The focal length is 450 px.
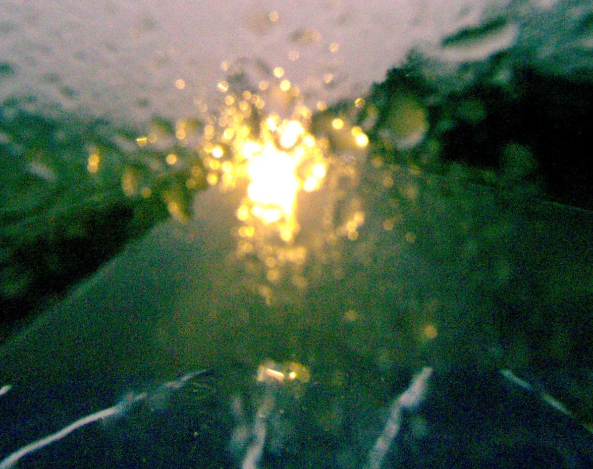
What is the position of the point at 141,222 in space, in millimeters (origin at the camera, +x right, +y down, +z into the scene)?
(-3158, -290, 9241)

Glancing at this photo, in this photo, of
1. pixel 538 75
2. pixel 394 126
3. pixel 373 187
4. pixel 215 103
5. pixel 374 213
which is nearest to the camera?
pixel 374 213

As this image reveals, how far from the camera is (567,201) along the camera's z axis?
33.4 ft

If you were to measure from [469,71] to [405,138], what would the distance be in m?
6.60

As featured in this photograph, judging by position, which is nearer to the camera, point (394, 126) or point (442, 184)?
point (442, 184)

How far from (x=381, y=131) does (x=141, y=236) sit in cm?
3555

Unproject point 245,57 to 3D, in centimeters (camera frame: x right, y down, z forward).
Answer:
(-727, -2574, 6174)

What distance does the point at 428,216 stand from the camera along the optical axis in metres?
9.22

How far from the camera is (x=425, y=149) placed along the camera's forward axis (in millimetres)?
28952

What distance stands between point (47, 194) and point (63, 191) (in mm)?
824

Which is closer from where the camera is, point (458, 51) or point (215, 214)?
point (215, 214)

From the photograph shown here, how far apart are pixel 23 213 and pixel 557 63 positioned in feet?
72.1

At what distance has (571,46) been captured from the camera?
16410mm

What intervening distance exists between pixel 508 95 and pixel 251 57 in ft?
165

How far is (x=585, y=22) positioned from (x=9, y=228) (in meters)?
20.9

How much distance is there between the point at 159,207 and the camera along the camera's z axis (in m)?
11.1

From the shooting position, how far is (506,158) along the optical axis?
764 inches

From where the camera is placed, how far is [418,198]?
1161 cm

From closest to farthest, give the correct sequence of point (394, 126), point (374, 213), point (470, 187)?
point (374, 213) < point (470, 187) < point (394, 126)

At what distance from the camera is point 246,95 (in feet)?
208

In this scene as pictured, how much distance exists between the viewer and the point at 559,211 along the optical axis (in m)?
9.27

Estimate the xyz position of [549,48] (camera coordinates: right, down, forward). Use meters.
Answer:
(9.68, -7.09, 16.55)

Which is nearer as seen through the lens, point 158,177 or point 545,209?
point 545,209
